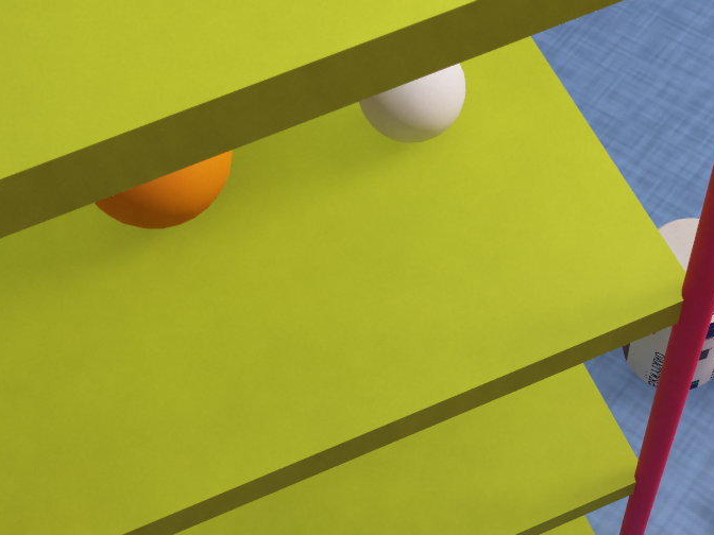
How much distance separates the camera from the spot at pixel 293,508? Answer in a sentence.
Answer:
It's about 0.583 m away.
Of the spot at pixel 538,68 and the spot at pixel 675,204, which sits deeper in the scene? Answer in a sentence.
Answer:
The spot at pixel 675,204 is deeper.
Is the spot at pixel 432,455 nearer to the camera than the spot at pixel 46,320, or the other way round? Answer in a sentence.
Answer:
The closer one is the spot at pixel 46,320.
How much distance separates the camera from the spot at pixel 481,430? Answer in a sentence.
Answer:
Its depth is about 0.593 m.
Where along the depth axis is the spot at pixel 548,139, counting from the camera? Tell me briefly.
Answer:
Approximately 0.451 m.
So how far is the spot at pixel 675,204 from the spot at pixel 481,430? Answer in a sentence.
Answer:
I'd say 0.379 m.
